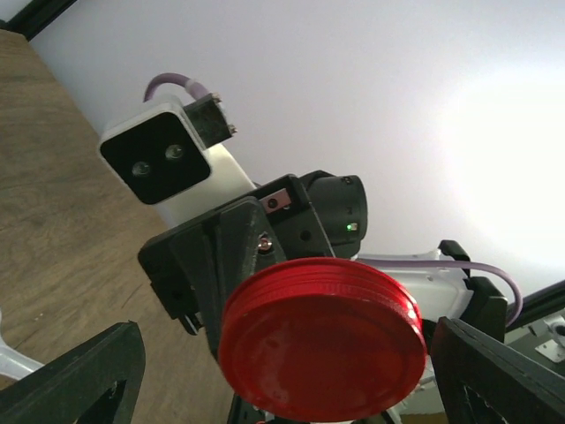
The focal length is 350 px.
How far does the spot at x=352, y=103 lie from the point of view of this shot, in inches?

26.2 in

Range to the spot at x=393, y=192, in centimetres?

71.7 cm

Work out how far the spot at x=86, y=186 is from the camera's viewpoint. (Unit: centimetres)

54.0 cm

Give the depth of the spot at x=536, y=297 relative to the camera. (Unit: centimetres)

76.7 cm

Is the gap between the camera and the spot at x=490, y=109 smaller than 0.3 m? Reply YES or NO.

NO

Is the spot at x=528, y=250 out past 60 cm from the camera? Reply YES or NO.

YES

